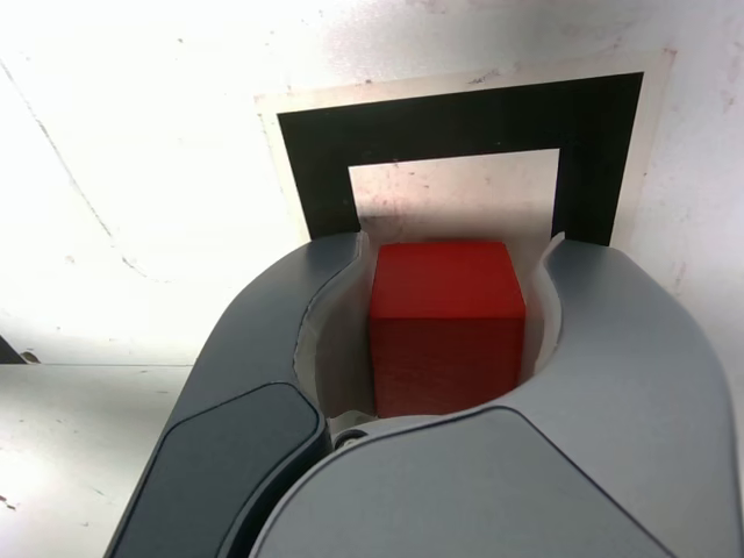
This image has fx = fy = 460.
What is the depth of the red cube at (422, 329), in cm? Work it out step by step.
Actual size ≈ 3.8 cm
Endpoints: (369, 331), (523, 326)
Apparent size = √((523 − 369)² + (331 − 326)²) = 154 px
Depth = focal length × actual size ÷ apparent size = 460 × 3.8 ÷ 154 = 11.4 cm
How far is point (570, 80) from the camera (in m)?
0.12
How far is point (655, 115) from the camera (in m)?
0.12
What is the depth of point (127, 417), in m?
0.25
